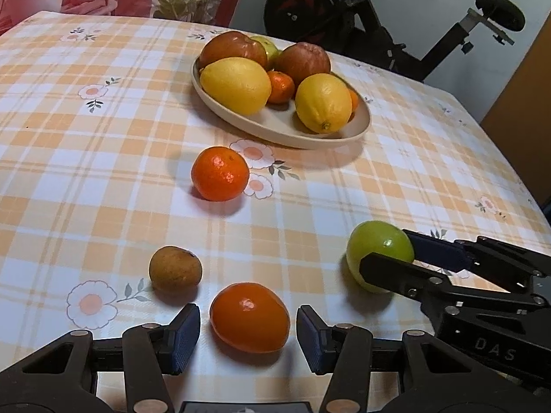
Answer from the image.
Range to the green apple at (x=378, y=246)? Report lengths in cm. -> 18.8
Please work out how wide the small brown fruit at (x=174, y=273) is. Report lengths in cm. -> 2.9
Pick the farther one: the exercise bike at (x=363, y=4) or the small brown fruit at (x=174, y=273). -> exercise bike
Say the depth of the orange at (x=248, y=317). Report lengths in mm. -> 152
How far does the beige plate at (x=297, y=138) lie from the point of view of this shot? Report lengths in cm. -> 25.7
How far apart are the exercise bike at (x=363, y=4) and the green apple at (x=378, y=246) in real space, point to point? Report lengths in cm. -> 131.8
